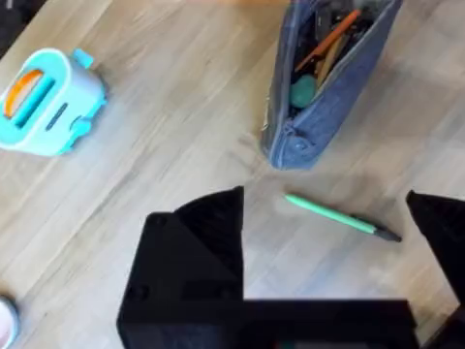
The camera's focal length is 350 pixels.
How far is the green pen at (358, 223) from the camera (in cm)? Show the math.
Real span: about 15.0 cm
Opposite edges: (284, 196), (401, 239)
Span in pixels = sqrt((401 - 284)^2 + (239 - 196)^2) = 125 px
Distance = focal length * real span / span in pixels = 350 * 15.0 / 125 = 42.0 cm
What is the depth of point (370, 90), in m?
0.449
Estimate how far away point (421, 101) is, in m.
0.438
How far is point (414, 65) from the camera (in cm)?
44.3
